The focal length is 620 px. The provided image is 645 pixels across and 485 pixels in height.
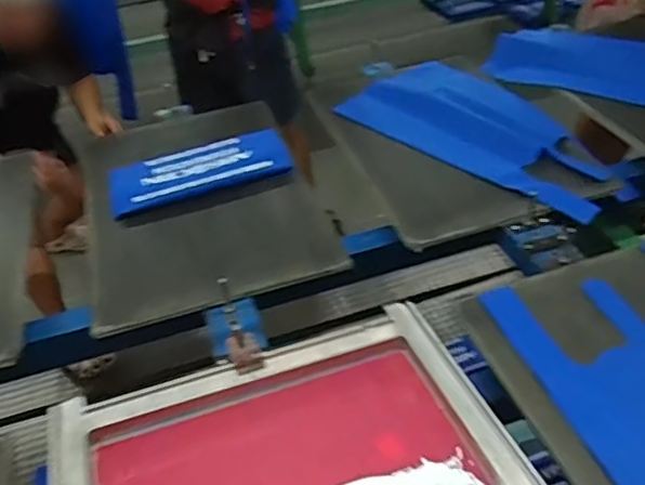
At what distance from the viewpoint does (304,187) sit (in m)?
1.15

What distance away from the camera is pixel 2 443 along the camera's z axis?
77.0 cm

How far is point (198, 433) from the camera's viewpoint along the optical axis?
715 millimetres

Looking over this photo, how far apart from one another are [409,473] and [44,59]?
1505mm

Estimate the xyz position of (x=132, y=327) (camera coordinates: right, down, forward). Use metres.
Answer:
(-0.281, 0.126, 0.913)

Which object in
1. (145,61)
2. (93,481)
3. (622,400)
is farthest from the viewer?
(145,61)

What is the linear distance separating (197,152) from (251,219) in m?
0.18

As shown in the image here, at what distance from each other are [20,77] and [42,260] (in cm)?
50.4

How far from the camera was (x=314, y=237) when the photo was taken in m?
1.05

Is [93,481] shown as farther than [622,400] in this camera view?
No

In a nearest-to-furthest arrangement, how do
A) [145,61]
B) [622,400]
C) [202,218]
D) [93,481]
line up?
[93,481], [622,400], [202,218], [145,61]

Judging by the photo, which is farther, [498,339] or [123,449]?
[498,339]

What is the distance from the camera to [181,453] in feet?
2.28

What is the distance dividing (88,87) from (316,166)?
0.77m

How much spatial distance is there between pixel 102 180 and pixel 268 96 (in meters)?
0.88

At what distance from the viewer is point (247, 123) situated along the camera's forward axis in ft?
4.37

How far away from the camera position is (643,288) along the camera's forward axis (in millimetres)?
890

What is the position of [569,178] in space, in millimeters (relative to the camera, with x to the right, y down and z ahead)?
(446, -116, 1114)

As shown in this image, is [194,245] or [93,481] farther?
[194,245]

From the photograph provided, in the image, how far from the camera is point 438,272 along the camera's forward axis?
1.87m

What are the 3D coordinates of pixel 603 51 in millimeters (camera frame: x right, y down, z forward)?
(654, -445, 1437)

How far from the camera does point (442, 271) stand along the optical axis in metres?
1.86

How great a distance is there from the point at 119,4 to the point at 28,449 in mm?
1591
